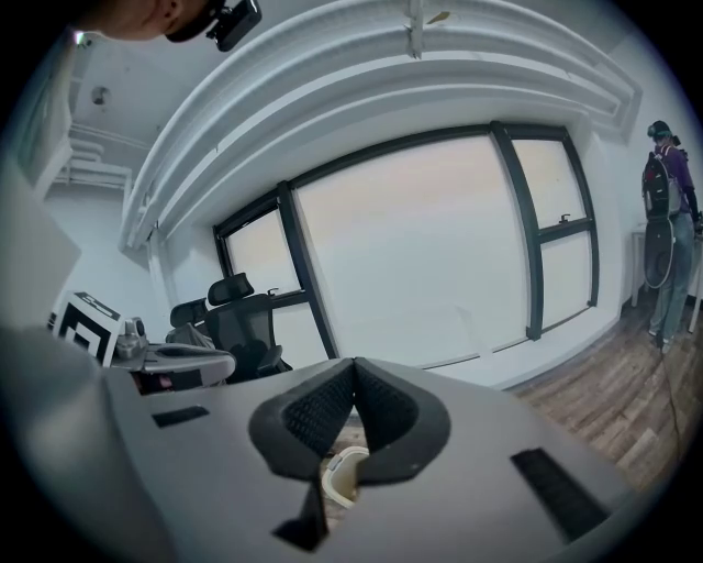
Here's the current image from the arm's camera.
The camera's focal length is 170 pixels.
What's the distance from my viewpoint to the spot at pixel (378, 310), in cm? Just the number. 123
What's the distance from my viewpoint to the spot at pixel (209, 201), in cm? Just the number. 106
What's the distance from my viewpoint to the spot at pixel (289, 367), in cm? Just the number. 100
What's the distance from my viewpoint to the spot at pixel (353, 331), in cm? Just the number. 131
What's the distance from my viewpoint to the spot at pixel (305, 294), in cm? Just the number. 126
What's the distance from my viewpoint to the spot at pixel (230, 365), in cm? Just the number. 15
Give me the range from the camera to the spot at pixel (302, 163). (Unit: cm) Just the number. 100
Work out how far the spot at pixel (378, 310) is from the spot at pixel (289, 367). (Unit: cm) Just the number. 75
